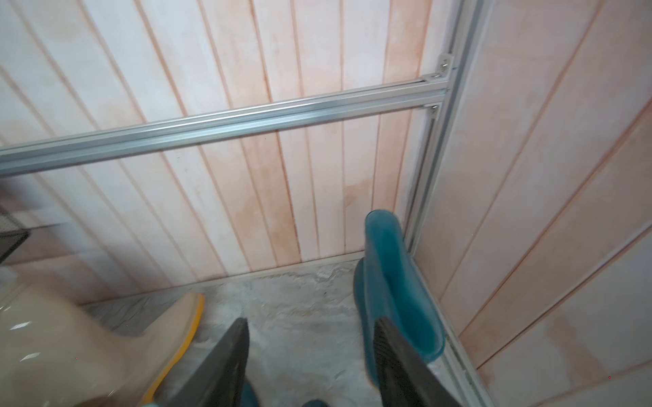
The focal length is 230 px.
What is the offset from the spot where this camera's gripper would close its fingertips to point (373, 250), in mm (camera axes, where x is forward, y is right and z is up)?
(193, 76, -8)

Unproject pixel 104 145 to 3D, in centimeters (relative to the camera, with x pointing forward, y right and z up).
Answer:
(36.9, -33.7, 8.3)

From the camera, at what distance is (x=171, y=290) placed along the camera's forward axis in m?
0.596

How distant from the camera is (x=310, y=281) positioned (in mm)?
554

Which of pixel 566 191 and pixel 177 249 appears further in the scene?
pixel 177 249

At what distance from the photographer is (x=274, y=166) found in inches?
17.51

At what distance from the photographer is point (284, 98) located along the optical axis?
0.376m

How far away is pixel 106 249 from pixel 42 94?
32.4 cm

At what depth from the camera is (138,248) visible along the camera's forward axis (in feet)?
1.764

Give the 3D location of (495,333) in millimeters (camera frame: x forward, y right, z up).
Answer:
(384, 309, -210)

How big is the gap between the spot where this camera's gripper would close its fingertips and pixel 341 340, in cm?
42.1

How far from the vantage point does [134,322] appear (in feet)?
1.772

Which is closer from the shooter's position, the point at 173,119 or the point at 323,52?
the point at 323,52

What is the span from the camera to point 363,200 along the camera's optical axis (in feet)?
1.660

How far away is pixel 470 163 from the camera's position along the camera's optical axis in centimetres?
37.9

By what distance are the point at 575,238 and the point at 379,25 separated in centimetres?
34.2

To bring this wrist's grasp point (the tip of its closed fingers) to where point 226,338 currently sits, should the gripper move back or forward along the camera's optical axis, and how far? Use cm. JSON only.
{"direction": "back", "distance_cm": 1.9}

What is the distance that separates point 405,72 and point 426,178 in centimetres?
19.3

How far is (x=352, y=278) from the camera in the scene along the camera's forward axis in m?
0.547

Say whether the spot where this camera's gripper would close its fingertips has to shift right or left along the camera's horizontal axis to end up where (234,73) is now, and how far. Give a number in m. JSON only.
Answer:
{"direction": "left", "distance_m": 0.122}

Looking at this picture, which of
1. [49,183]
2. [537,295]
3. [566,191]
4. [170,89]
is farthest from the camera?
[49,183]

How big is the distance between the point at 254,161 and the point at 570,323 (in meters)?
0.494

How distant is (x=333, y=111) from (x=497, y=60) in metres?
0.227

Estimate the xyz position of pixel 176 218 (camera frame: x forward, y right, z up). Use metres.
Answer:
(0.500, -0.298, -0.037)

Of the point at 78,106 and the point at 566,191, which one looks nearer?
the point at 566,191

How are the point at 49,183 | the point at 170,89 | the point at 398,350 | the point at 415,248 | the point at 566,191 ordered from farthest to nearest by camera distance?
1. the point at 415,248
2. the point at 49,183
3. the point at 170,89
4. the point at 566,191
5. the point at 398,350

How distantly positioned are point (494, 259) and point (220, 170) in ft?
1.626
